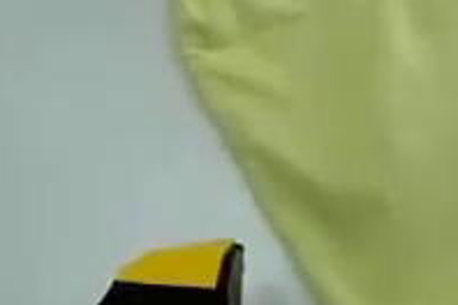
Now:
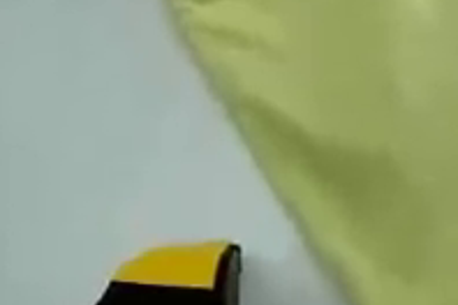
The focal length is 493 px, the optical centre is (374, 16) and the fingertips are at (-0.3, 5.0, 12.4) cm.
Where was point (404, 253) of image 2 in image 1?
[391, 285]
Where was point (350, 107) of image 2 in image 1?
[347, 152]
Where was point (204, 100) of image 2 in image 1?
[210, 143]
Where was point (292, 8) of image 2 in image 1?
[295, 57]
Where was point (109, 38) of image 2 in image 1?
[122, 78]
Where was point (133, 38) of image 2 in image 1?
[144, 80]
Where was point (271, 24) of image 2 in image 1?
[275, 72]
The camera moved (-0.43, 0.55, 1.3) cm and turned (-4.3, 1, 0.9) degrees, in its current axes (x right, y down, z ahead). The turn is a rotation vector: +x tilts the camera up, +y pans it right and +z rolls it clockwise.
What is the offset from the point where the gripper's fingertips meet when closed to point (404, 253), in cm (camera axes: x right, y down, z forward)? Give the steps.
In image 1: (391, 285)
Lens distortion: large, but it mostly cancels out here
With the camera's turn undone = (391, 285) rotated by (4.3, -1, -0.9) degrees = (386, 238)
Disparity in x = 386 - 404 = -18 px
Pixels from centre = 386 - 374 = 12 px
Depth = (focal length · move right - pixels from centre · move ahead) / disparity = (493 · (-0.43) - 12 · 1.3) / (-18) = (-211.99 - 15.6) / (-18) = -227.59 / (-18) = 12.6 cm
Right of the camera ≈ 0.8 cm
Down from the camera ≈ 6.6 cm
Offset = (right, down, depth) - fingertips = (0.8, 6.6, 12.6) - (-0.3, 5.0, 12.4) = (1.1, 1.6, 0.2) cm
Between the fingers? maybe
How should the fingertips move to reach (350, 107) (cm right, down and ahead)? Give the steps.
In image 1: (347, 152)
Lens distortion: too large to triangulate
Estimated depth ≈ 15.4 cm
Right of the camera = (x - centre x) · depth / focal length = (350 - 374) · 15.4 / 493 = -0.7 cm
Down from the camera = (y - centre y) · depth / focal length = (107 - 16) · 15.4 / 493 = 2.8 cm
Offset = (right, down, depth) - fingertips = (-0.7, 2.8, 15.4) - (-0.3, 5.0, 12.4) = (-0.4, -2.2, 3.0) cm
Between the fingers? no
